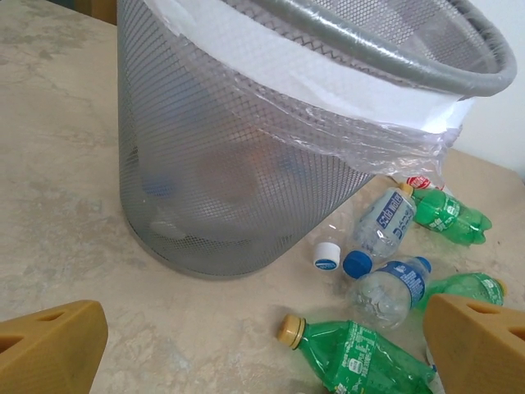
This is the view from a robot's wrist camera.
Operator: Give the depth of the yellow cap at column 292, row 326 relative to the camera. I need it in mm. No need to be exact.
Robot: 314
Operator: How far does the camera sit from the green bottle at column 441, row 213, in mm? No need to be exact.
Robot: 488
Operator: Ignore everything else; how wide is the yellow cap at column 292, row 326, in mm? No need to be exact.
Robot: 23
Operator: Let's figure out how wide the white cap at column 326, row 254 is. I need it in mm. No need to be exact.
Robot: 29
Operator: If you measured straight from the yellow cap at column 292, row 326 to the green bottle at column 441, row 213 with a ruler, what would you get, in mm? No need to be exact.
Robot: 319
